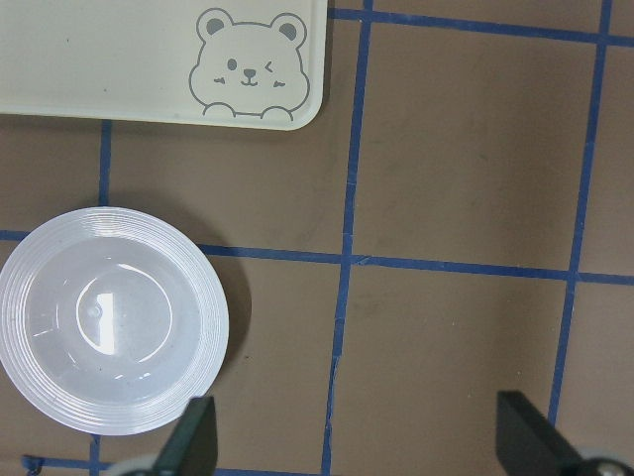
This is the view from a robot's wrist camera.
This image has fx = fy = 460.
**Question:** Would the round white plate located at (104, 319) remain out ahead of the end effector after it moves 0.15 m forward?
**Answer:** Yes

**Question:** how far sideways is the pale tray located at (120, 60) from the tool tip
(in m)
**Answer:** left 0.205

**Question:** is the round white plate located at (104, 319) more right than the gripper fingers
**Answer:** No

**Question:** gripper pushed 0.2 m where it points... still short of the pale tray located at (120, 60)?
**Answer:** Yes

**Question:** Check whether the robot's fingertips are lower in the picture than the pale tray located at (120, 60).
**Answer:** Yes

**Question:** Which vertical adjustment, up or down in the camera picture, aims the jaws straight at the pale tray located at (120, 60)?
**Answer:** up

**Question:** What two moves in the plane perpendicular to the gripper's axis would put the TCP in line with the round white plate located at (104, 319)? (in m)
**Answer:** left 0.231; down 0.053

